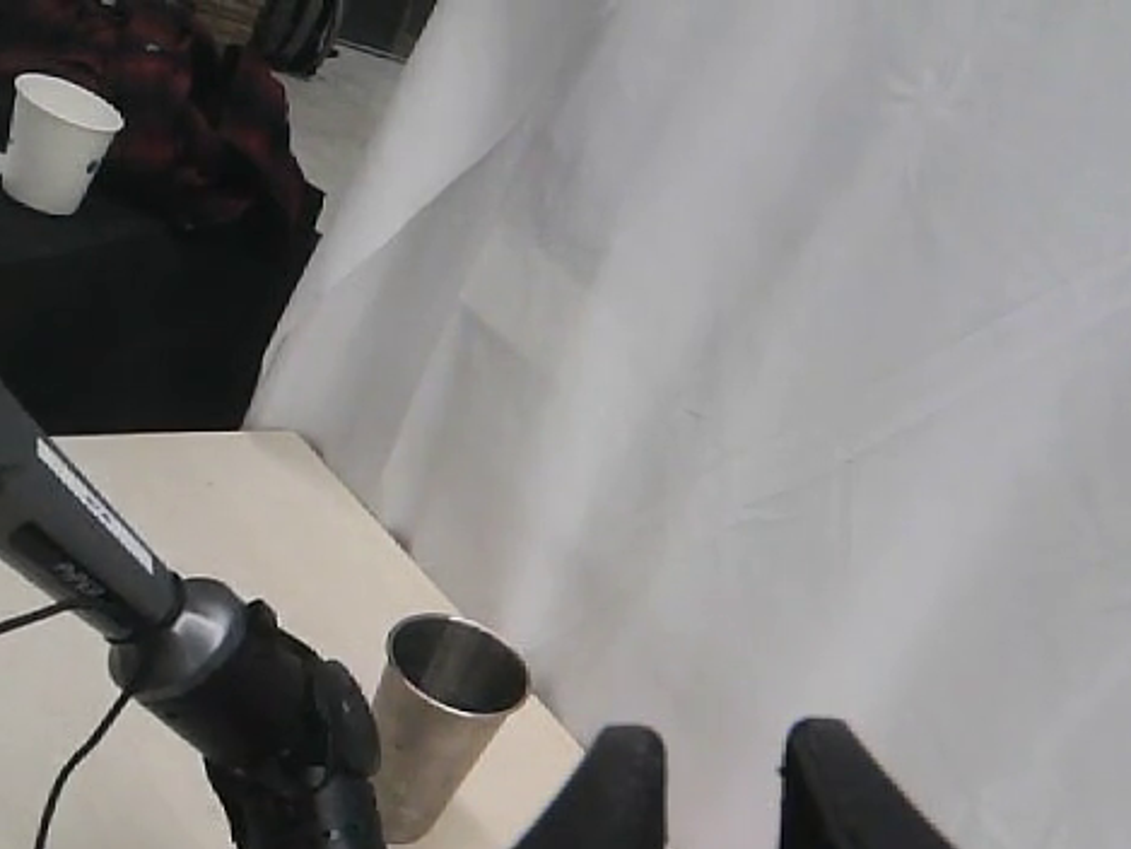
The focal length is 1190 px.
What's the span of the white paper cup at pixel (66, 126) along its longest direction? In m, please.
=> 0.101 m.
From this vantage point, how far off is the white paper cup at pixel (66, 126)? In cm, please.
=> 90.4 cm.
